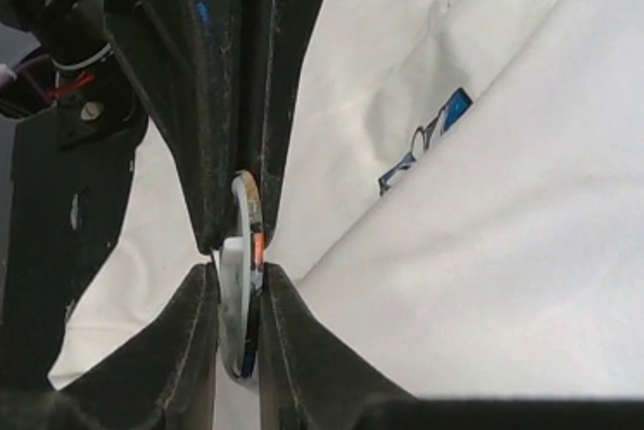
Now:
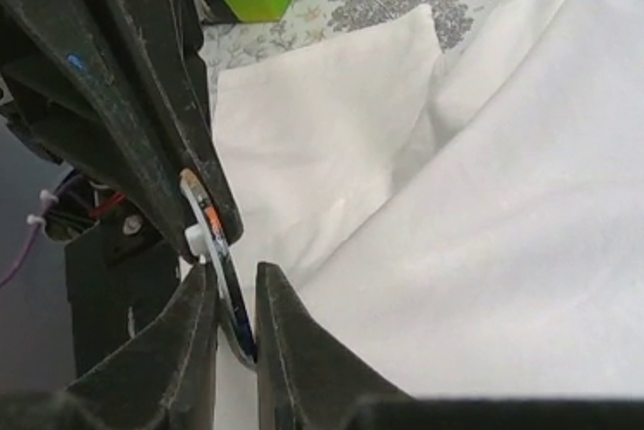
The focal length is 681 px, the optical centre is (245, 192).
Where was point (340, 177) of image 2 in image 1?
[321, 91]
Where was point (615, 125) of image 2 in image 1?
[616, 78]
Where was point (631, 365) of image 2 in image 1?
[590, 317]
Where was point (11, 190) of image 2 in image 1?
out of view
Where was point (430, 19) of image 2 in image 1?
out of view
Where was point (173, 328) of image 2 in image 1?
on the gripper
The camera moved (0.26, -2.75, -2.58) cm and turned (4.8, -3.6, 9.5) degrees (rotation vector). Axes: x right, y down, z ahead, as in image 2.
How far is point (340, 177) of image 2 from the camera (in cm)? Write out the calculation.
In image 1: (321, 91)
Lens distortion: small
Corrected for the turn = (321, 91) rotated by (-4.8, 3.6, -9.5) degrees = (351, 133)
Parallax in y = 133 - 177 = -44 px
Pixels from centre = 133 - 192 = -59 px
Depth = (focal length × move down - pixels from centre × move ahead) / parallax = (681 × (-2.75) - (-59) × (-2.58)) / (-44) = (-1872.75 - 152.22) / (-44) = -2024.97 / (-44) = 46.0 cm
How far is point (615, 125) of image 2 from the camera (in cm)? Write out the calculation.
In image 1: (616, 78)
Lens distortion: small
Corrected for the turn = (616, 78) rotated by (-4.8, 3.6, -9.5) degrees = (647, 68)
Parallax in y = 68 - 125 = -57 px
Pixels from centre = 68 - 192 = -124 px
Depth = (focal length × move down - pixels from centre × move ahead) / parallax = (681 × (-2.75) - (-124) × (-2.58)) / (-57) = (-1872.75 - 319.92) / (-57) = -2192.67 / (-57) = 38.5 cm
